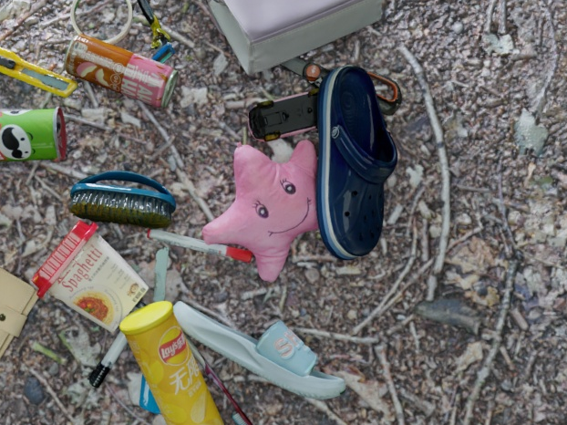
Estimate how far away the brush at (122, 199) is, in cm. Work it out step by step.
Opposite edges: (70, 192), (175, 203)
Physical size parallel to the image plane ≈ 14.2 cm
Size in the image = sqrt((175 - 70)^2 + (203 - 192)^2) = 106 px
Focal length ≈ 840 px
Depth = focal length * physical size / size in the image = 840 * 14.2 / 106 = 112.5 cm
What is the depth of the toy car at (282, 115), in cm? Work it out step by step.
Opposite edges: (248, 125), (316, 108)
Physical size parallel to the image plane ≈ 9.5 cm
Size in the image = sqrt((316 - 248)^2 + (125 - 108)^2) = 70 px
Depth = focal length * physical size / size in the image = 840 * 9.5 / 70 = 114.0 cm
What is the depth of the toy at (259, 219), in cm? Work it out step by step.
Opposite edges: (259, 150), (260, 278)
Physical size parallel to the image plane ≈ 16.8 cm
Size in the image = sqrt((260 - 259)^2 + (278 - 150)^2) = 128 px
Depth = focal length * physical size / size in the image = 840 * 16.8 / 128 = 110.2 cm
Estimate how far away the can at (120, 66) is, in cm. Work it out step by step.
Opposite edges: (68, 49), (174, 90)
Physical size parallel to the image plane ≈ 15.3 cm
Size in the image = sqrt((174 - 68)^2 + (90 - 49)^2) = 114 px
Depth = focal length * physical size / size in the image = 840 * 15.3 / 114 = 112.7 cm
